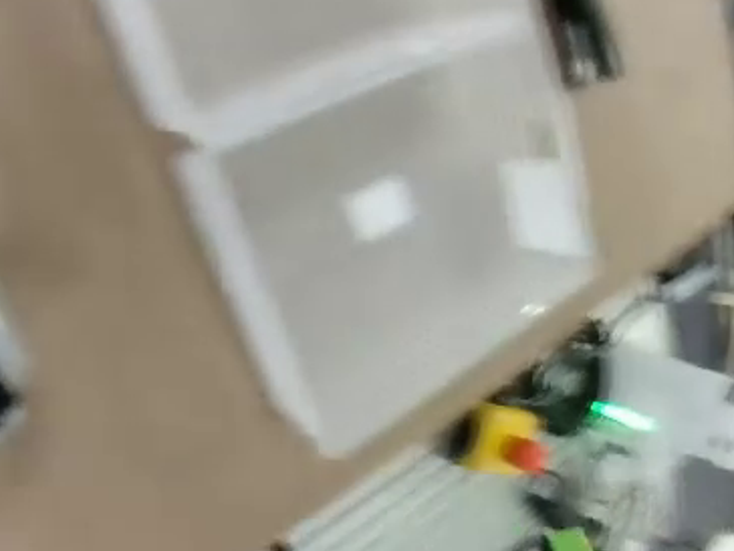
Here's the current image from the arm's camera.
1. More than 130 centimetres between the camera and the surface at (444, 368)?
No
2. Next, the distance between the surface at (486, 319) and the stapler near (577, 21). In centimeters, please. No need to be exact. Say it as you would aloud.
Twenty-nine centimetres
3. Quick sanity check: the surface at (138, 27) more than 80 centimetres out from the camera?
No
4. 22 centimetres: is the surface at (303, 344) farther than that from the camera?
Yes
